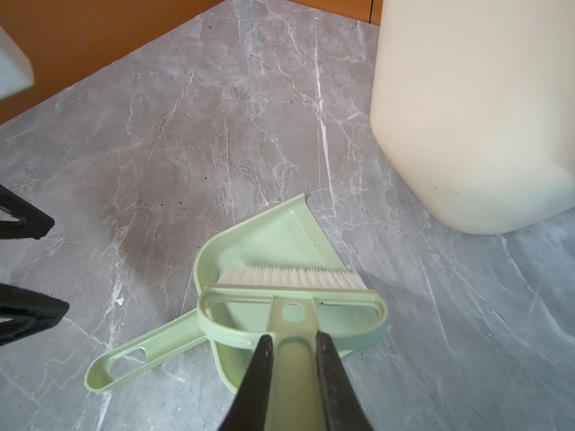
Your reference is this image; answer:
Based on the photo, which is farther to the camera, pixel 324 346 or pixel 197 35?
pixel 197 35

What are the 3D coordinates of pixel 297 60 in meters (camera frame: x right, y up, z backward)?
(0.015, 0.227, -0.373)

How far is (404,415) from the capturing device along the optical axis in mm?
157

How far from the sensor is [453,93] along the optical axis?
0.464 ft

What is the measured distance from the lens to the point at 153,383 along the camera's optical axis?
0.186m

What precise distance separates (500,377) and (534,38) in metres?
0.184

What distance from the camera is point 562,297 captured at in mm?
175

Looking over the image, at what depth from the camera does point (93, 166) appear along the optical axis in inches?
12.30

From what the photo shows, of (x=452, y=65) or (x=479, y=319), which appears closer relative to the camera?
(x=452, y=65)

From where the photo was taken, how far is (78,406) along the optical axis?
0.611 feet

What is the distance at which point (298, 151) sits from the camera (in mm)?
280

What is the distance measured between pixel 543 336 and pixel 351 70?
339 mm

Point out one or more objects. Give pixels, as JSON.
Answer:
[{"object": "matching green brush", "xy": [290, 295]}]

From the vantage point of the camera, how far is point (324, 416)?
0.060m

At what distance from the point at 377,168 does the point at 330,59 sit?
0.690ft

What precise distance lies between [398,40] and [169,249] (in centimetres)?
25.6

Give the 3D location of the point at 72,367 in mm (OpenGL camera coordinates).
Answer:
(-169, -112, -200)

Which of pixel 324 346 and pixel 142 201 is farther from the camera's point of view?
pixel 142 201
